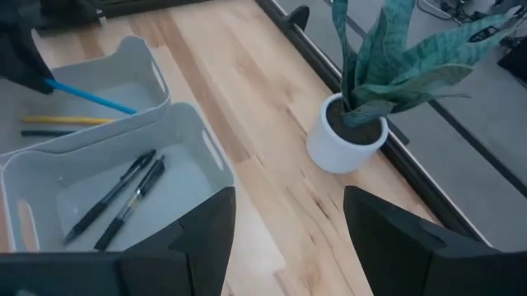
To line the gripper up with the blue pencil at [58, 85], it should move 25.4 cm to the left and 1.7 cm up.
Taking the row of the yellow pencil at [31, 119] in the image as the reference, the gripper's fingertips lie below it.
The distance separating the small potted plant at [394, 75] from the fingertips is 24.2 cm.
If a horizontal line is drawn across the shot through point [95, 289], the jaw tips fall above it.
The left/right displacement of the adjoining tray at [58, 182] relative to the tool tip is 25.1 cm to the left.
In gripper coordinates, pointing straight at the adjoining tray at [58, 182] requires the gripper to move down.
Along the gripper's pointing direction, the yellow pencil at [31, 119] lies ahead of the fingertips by 25.5 cm.
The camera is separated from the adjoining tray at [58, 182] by 30.9 cm.
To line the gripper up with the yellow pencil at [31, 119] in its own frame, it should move 32.7 cm to the left and 3.2 cm down.
